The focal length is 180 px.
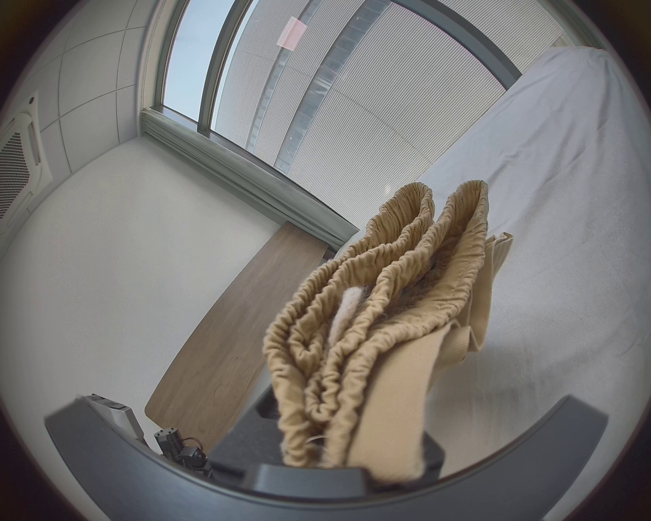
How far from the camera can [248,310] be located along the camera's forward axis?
2.951 feet

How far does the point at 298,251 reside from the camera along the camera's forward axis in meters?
1.26

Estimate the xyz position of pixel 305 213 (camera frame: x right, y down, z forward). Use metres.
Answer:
(-0.140, -0.342, 1.224)

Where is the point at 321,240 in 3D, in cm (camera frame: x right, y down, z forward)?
(-2.7, -16.5, 140.2)

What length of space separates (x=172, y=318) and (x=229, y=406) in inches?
20.97

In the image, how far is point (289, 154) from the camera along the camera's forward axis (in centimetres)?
112.1

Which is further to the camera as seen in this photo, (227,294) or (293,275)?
(293,275)

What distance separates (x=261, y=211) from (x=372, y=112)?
1.07 metres

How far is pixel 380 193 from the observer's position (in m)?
1.09

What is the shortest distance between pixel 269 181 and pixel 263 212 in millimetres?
294

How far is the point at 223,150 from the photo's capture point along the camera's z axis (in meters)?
1.07

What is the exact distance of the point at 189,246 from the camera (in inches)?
37.56

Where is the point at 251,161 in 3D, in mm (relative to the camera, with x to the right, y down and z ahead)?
(-561, -759, 1172)

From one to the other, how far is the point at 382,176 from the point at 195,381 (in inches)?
59.55

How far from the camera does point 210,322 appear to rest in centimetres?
77.6

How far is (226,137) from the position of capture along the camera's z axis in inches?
46.02

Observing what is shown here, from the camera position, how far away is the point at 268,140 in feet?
3.58

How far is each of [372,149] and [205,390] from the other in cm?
155.1

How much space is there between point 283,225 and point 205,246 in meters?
0.59

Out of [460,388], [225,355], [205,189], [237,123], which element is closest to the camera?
[460,388]

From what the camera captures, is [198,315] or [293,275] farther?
[293,275]

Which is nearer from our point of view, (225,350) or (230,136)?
(225,350)

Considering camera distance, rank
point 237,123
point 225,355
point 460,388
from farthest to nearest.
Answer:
point 237,123 → point 225,355 → point 460,388
